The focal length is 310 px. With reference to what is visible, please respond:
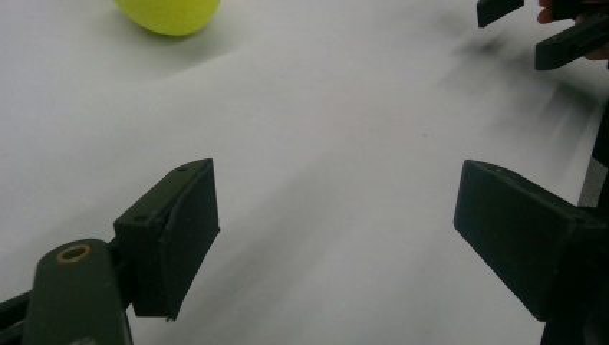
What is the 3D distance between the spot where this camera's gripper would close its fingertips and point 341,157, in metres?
0.081

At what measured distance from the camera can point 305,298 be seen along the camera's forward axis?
0.144m

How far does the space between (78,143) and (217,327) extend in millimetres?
112

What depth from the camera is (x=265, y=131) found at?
7.32 inches

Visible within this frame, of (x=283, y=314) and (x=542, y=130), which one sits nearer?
(x=283, y=314)

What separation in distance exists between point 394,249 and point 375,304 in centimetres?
3.2

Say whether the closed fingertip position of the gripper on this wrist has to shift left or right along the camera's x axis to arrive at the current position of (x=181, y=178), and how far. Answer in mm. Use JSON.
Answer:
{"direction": "left", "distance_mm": 43}

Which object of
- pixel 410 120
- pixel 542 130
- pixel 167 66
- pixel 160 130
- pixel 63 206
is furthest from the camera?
pixel 542 130

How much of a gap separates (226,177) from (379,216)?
0.088 metres

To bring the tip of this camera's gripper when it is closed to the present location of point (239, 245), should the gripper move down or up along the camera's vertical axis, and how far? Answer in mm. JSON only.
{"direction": "down", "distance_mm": 32}

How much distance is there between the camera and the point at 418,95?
242 millimetres

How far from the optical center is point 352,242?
164mm

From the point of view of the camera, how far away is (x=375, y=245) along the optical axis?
6.56 inches

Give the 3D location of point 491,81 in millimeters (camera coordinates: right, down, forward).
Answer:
(169, -83, 280)

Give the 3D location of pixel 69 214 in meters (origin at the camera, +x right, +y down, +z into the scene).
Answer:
(-0.104, 0.019, 0.136)

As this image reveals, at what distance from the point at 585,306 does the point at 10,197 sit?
0.657 feet

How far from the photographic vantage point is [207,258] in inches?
5.57

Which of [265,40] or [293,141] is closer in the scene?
[293,141]

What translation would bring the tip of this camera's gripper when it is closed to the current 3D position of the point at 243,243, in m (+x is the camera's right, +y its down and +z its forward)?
(-0.039, 0.032, 0.038)

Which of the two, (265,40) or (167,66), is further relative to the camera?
(265,40)

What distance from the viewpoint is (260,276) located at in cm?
14.3

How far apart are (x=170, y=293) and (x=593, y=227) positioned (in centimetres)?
9.2

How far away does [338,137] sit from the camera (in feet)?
0.652

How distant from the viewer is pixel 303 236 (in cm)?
15.9

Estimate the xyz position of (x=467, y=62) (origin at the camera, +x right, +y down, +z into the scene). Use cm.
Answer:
(15.0, -10.2, 28.5)

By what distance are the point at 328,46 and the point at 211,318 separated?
0.204 m

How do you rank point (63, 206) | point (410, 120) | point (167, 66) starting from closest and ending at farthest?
point (63, 206) → point (167, 66) → point (410, 120)
